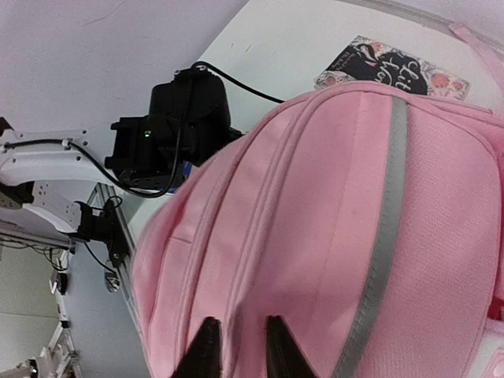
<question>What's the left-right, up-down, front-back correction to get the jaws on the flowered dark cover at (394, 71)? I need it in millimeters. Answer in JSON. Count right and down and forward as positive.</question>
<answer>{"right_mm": 208, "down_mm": -95, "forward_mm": 300}</answer>
